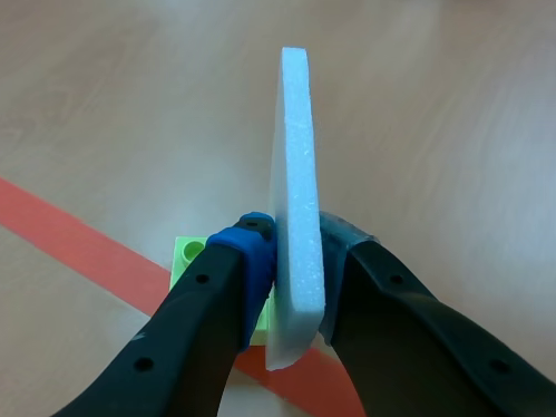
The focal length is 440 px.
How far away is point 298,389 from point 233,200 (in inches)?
3.52

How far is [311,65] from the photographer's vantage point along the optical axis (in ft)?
0.856

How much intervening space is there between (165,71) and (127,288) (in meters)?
0.146

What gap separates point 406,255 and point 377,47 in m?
0.145

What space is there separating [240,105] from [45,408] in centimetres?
17.1

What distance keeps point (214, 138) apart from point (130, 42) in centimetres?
11.6

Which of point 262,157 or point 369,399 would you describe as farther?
point 262,157

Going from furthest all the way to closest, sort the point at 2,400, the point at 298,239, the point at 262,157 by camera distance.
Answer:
the point at 262,157 > the point at 2,400 > the point at 298,239

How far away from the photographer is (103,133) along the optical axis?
23.8 centimetres

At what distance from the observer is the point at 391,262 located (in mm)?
95

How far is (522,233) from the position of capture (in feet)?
0.610

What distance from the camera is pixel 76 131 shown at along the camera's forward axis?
0.240 m

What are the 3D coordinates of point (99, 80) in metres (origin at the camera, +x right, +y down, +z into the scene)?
(-0.111, -0.080, 0.266)

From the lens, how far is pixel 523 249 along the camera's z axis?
0.596 ft

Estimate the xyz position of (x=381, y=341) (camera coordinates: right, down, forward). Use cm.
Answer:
(2.0, 2.6, 8.7)

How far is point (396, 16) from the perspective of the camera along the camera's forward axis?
0.288 metres

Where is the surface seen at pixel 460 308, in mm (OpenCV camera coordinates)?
(69, 38, 168)

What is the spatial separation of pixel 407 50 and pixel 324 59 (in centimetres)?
4.9

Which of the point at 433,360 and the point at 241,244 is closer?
the point at 433,360

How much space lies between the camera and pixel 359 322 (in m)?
0.095

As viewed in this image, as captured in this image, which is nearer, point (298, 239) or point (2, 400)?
point (298, 239)

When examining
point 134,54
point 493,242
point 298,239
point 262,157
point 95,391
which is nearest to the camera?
point 95,391

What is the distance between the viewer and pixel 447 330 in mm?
73
